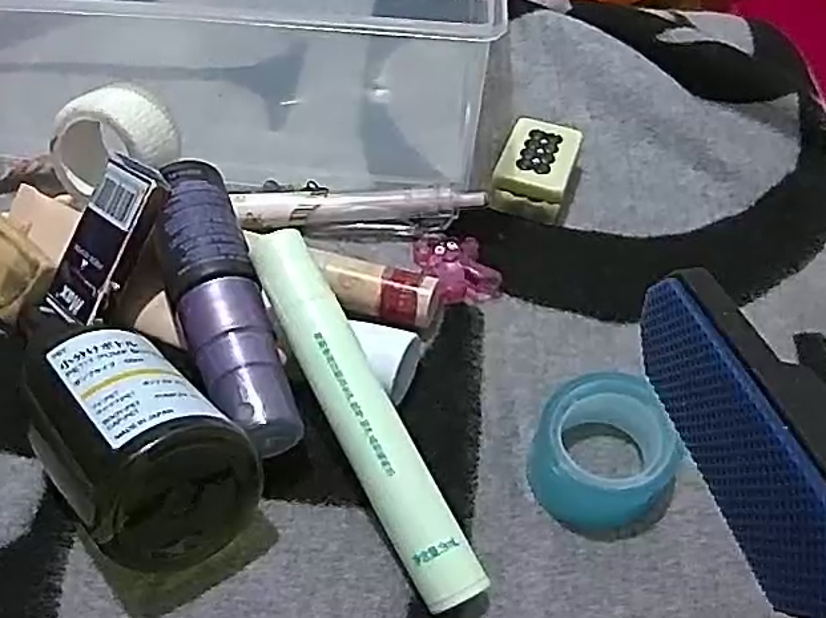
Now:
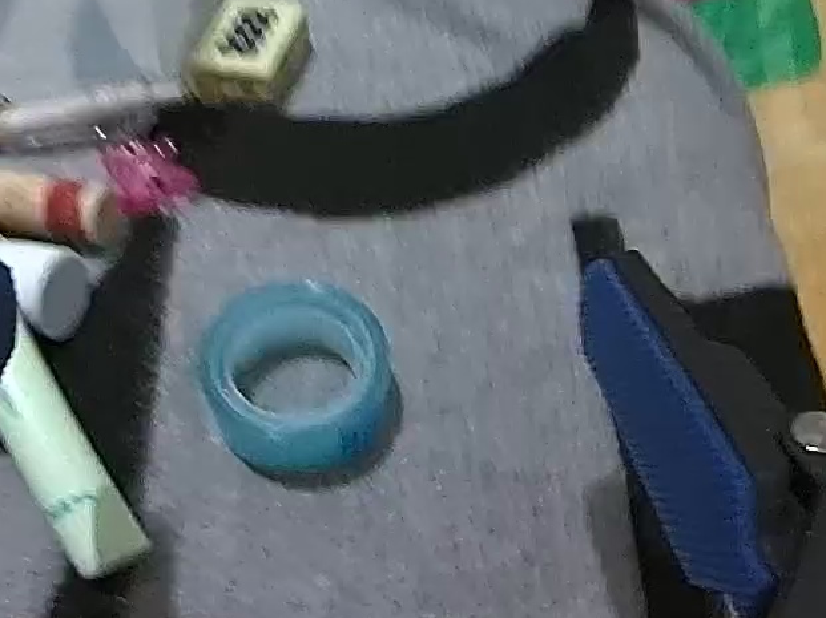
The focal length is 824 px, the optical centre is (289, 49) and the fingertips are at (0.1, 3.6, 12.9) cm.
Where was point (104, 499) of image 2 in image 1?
[462, 547]
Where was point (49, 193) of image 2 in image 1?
[385, 281]
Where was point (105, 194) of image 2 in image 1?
[434, 286]
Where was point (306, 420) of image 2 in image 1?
[622, 483]
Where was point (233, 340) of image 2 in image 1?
[559, 420]
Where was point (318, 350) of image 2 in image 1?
[608, 429]
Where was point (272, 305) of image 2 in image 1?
[586, 392]
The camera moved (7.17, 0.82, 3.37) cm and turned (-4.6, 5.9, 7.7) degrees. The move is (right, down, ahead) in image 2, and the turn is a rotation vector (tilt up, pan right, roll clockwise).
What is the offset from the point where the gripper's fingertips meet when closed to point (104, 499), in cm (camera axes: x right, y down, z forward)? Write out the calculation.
Same point in image 1: (462, 547)
Lens distortion: too large to triangulate
Estimated depth ≈ 13.8 cm
Right of the camera ≈ -3.5 cm
Down from the camera ≈ 8.6 cm
From the fingertips = (right, down, depth) − fingertips = (-3.5, 8.6, 13.8) − (0.1, 3.6, 12.9) = (-3.6, 5.0, 0.9) cm
Between the fingers? no
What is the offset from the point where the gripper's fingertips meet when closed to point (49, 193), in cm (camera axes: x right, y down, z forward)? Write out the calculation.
Same point in image 1: (385, 281)
Lens distortion: small
With the camera's turn undone = (385, 281) rotated by (4.6, -5.9, -7.7) degrees = (324, 201)
Shift in x = 324 − 49 = 275 px
Pixels from centre = 324 − 289 = 35 px
Depth = (focal length × move right − pixels from centre × move ahead) ÷ shift = (824 × 7.17 − 35 × 3.37) ÷ 275 = (5908.08 − 117.95) ÷ 275 = 5790.13 ÷ 275 = 21.1 cm
Right of the camera ≈ -6.4 cm
Down from the camera ≈ 3.8 cm
From the fingertips = (right, down, depth) − fingertips = (-6.4, 3.8, 21.1) − (0.1, 3.6, 12.9) = (-6.5, 0.2, 8.2) cm
Between the fingers? no
